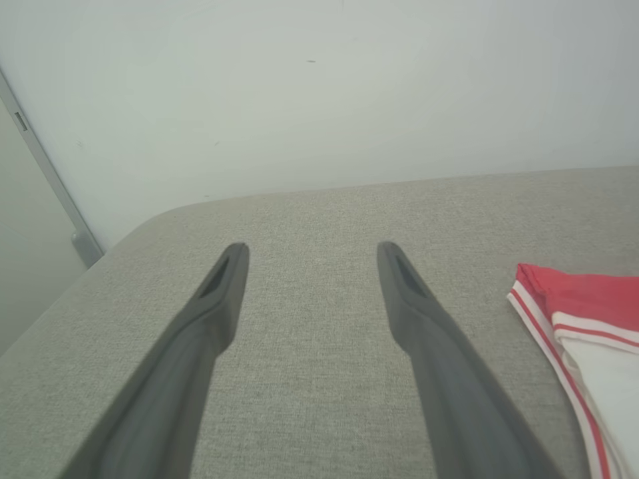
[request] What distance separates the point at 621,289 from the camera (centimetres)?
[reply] 21.7 cm
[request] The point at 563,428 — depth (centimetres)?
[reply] 17.1 cm
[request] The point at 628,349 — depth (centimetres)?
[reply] 18.8 cm
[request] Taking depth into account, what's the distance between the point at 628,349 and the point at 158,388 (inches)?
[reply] 10.1 in
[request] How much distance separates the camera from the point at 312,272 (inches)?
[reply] 12.1 in
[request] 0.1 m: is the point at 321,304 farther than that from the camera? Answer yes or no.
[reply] yes
